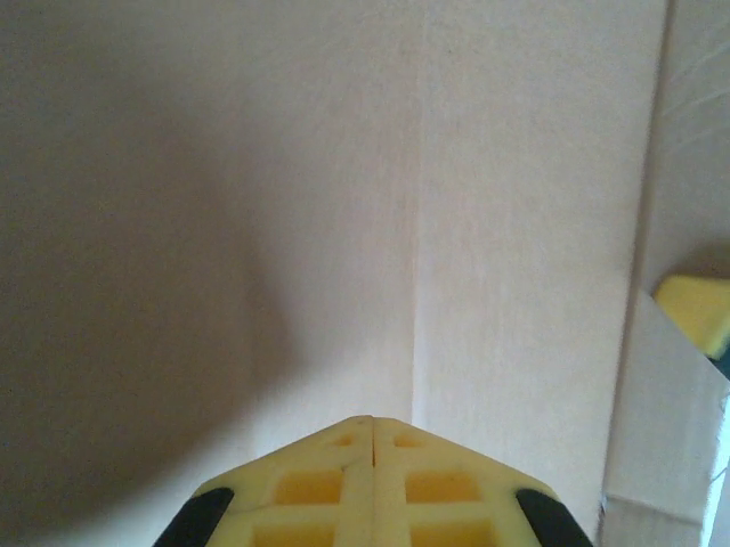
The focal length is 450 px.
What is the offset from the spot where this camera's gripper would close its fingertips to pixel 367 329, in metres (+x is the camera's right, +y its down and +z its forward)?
(0.000, -0.020, 0.026)

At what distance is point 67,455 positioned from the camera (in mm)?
79

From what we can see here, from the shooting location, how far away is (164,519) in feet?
0.303

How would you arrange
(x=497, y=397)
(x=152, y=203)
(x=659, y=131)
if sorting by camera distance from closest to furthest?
(x=152, y=203)
(x=497, y=397)
(x=659, y=131)

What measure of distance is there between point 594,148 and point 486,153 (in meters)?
0.073

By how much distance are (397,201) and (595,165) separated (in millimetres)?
113

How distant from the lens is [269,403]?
0.104 m

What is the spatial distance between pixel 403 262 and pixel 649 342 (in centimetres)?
17.7

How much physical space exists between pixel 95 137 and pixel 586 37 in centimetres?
16.9

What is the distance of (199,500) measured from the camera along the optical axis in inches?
2.40

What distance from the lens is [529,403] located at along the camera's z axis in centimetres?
18.2

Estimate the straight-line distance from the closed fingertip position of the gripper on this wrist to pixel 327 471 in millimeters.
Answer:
24

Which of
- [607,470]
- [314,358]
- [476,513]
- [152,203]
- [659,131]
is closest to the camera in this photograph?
[476,513]

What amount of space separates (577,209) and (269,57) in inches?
5.56

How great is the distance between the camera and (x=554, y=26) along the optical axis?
0.493 ft

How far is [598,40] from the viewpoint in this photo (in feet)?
0.556

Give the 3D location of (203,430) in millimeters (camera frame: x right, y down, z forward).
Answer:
(-34, 33, 95)

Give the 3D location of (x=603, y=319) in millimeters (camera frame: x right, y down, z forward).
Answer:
(116, 21, 216)

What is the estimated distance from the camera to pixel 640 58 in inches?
7.69

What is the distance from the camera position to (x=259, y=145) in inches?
3.61

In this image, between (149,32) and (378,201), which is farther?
(378,201)

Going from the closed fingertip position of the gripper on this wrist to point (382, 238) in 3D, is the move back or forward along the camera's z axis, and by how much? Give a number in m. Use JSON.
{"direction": "forward", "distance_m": 0.024}

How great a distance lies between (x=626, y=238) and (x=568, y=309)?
2.35 inches

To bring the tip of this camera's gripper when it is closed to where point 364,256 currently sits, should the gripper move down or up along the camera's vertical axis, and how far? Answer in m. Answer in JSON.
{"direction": "up", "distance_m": 0.039}

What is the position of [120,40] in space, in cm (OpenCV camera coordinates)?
(-4.0, -3.9, 7.3)

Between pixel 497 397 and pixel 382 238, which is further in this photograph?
pixel 497 397

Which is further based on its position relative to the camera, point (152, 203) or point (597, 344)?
point (597, 344)
